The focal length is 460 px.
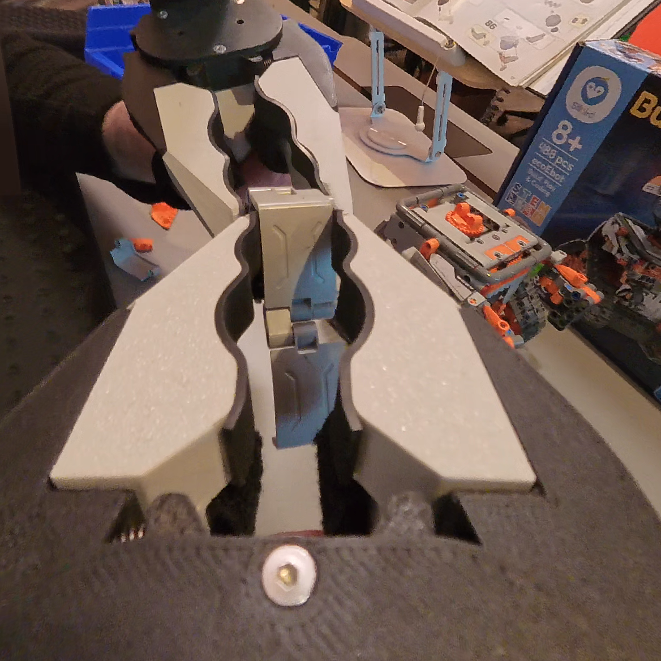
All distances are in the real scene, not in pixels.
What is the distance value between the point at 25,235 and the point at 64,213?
41mm

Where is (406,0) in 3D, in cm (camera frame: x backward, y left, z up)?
(-50.5, -9.0, 40.0)

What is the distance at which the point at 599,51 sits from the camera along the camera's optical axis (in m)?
0.364

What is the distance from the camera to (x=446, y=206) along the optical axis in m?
0.372

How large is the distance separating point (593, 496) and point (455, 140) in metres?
0.749

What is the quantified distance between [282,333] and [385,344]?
0.066 metres

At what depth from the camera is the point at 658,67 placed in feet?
1.144

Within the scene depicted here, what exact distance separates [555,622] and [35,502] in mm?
62

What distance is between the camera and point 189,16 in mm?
202

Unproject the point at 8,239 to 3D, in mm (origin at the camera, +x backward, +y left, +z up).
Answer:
(-347, 266, 76)

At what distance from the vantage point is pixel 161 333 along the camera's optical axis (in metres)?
0.086

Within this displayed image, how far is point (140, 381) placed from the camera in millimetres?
77

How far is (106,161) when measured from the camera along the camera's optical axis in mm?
322

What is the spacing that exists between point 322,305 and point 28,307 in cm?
27.1

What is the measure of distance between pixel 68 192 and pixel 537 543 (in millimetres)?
467

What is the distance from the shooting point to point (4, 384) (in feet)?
0.913

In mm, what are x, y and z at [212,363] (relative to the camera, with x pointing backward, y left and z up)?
(-81, 21, -5)

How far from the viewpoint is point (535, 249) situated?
0.356m
